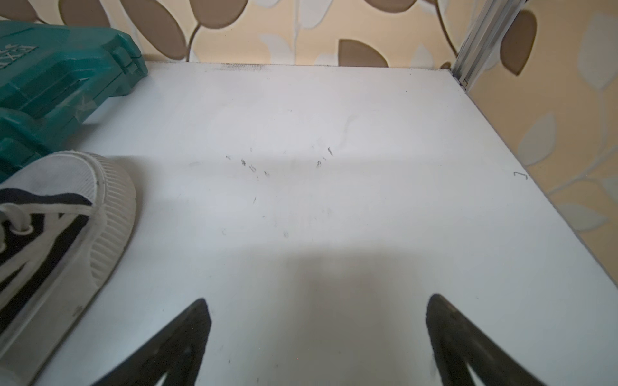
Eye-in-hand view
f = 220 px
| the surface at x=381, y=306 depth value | 16.3 cm |
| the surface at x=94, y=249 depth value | 15.0 cm |
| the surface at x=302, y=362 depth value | 14.1 cm |
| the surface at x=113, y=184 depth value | 17.6 cm |
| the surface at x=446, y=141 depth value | 28.7 cm |
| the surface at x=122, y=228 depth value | 17.3 cm |
